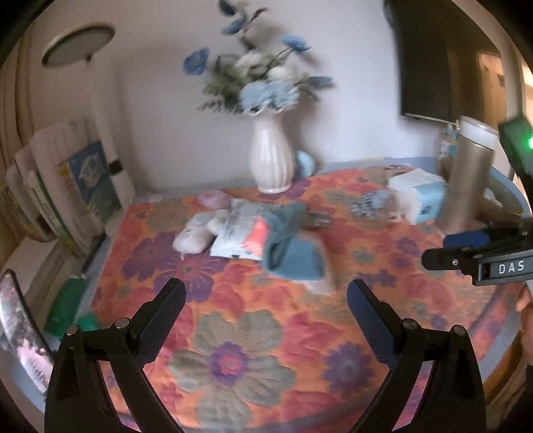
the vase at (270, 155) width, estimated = 8 cm
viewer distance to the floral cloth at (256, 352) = 16 cm
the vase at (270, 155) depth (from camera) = 36 cm
